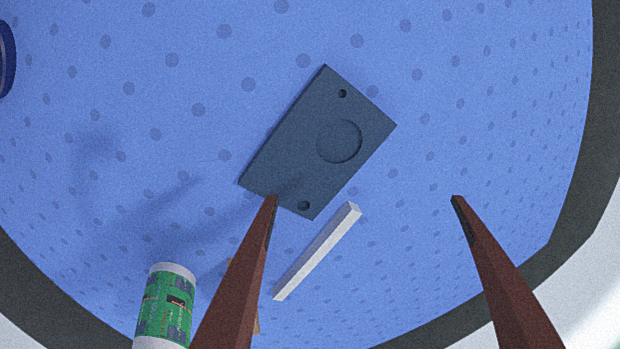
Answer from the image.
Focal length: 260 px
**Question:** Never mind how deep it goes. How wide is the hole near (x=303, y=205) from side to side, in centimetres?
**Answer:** 1.4 centimetres.

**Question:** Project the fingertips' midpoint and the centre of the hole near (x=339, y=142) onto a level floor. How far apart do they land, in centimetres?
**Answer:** 2.0 centimetres.

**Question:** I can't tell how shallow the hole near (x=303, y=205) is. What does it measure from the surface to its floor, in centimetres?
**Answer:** 0.6 centimetres.

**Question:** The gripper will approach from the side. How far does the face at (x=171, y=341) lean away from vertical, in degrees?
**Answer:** 0°.

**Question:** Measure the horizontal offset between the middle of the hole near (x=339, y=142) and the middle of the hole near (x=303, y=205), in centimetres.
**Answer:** 7.6 centimetres.

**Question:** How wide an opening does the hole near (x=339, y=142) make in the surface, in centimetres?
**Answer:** 4.5 centimetres.

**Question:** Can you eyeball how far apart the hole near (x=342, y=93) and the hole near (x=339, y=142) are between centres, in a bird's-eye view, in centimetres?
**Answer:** 4.5 centimetres.

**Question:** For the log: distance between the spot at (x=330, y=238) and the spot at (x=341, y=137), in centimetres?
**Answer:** 11.8 centimetres.

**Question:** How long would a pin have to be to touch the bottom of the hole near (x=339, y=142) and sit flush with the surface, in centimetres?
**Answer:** 0.4 centimetres.

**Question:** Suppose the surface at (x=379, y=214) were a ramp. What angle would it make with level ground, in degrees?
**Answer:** 0°.

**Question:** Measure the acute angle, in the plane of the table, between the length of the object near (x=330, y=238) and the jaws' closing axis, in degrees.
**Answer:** 55°.

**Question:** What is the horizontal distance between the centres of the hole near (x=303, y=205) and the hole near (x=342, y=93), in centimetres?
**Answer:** 11.9 centimetres.

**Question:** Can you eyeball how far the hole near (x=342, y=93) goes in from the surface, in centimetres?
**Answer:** 0.5 centimetres.

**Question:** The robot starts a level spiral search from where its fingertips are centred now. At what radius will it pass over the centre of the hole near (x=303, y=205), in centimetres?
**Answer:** 8.6 centimetres.

